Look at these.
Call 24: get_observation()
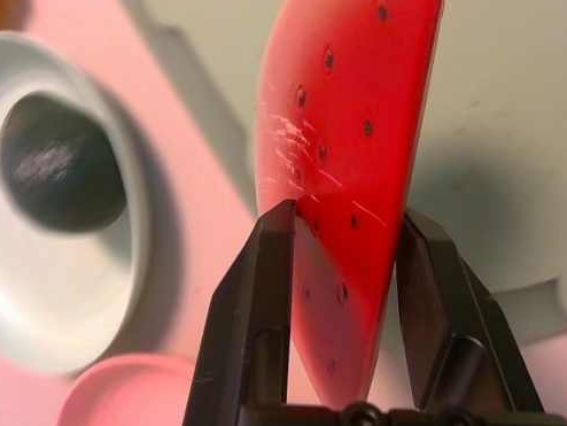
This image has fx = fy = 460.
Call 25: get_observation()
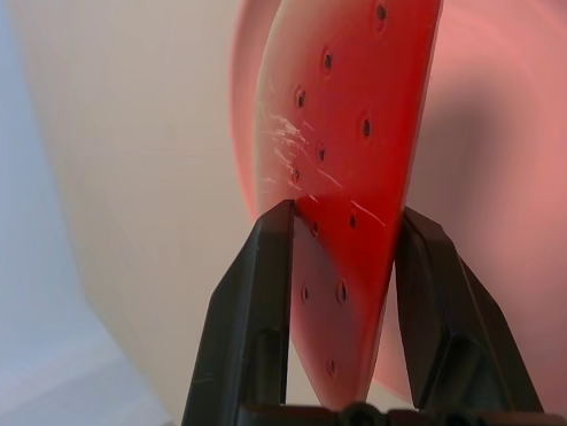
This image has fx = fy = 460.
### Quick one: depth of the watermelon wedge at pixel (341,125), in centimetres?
~10.3 centimeters

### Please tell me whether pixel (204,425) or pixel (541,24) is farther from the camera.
pixel (541,24)

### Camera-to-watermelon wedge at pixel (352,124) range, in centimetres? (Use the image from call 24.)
~9.6 centimeters

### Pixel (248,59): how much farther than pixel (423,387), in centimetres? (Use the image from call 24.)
~11.0 centimeters

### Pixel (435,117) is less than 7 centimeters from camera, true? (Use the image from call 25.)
no

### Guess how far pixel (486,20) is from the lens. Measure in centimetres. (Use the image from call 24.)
~16.0 centimeters

